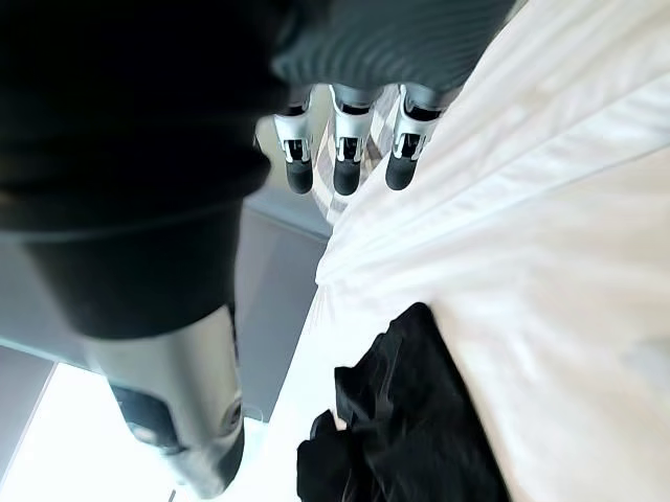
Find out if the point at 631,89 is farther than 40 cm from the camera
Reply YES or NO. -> NO
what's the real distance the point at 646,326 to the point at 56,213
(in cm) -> 23.3 cm
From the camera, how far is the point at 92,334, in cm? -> 6.2 cm
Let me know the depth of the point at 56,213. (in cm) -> 4.8 cm
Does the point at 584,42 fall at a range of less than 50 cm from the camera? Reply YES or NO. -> YES
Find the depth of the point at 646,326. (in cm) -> 15.6 cm
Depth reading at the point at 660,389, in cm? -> 14.2 cm
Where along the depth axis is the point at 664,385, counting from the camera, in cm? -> 14.0 cm
